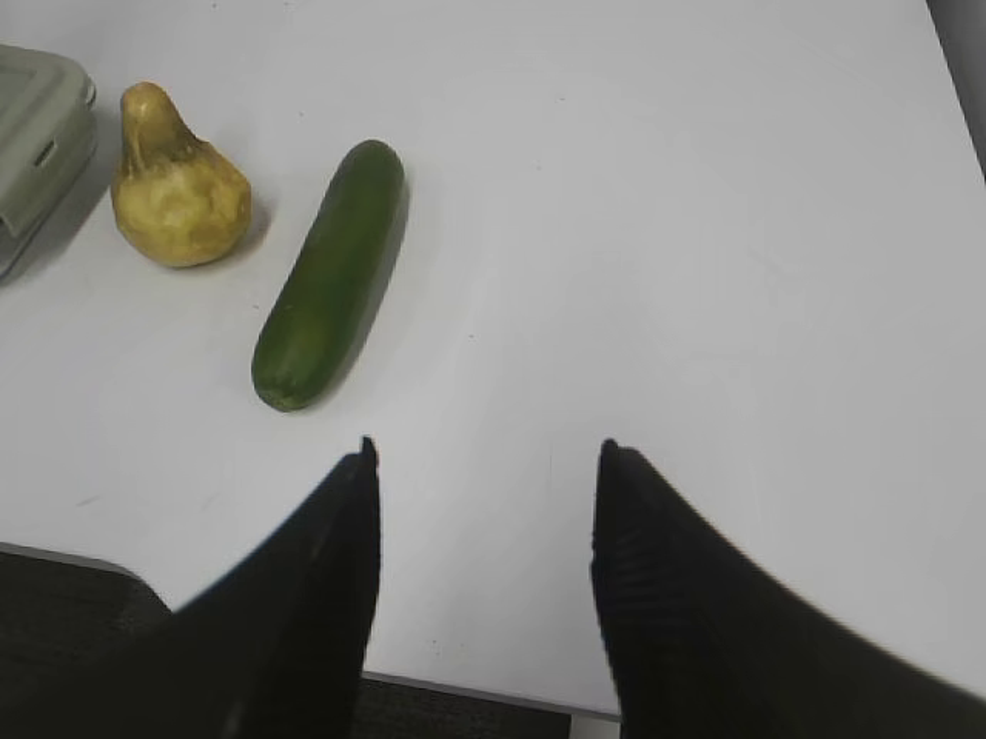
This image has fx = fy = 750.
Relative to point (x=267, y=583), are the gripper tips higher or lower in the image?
higher
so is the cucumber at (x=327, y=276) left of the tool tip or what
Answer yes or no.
yes
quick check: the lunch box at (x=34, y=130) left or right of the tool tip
left
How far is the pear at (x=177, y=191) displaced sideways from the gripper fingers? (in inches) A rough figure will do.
6 in left
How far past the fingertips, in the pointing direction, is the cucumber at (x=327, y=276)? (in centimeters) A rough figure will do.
roughly 25 cm
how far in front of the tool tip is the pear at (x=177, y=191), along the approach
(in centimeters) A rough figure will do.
roughly 27 cm
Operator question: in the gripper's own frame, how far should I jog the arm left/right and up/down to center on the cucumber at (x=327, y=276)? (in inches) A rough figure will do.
3 in left, 2 in down
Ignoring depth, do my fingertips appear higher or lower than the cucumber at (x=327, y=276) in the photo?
lower
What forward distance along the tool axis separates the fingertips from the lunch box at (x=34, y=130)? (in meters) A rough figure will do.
roughly 0.29 m
